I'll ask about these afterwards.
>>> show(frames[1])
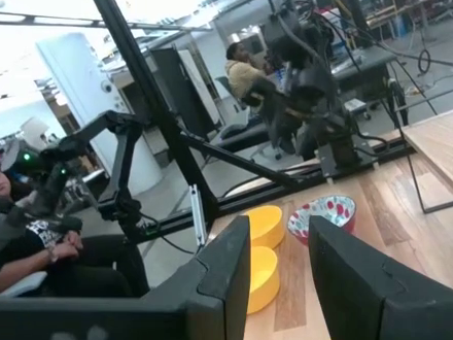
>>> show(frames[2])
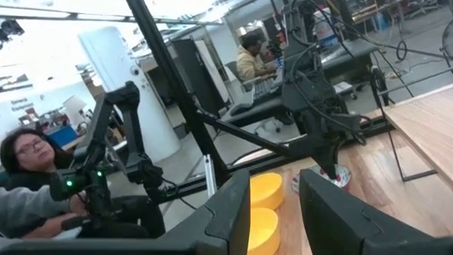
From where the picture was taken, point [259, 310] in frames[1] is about 0.49 metres away.
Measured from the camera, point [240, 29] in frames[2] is 4.79 metres away.
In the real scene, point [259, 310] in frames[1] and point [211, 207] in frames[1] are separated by 0.40 metres, point to point.
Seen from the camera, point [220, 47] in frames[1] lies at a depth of 4.81 metres.
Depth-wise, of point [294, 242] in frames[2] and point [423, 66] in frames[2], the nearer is point [294, 242] in frames[2].
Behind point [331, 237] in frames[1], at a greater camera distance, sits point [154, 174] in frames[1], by 4.16 metres.
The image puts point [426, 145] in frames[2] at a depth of 0.34 metres.
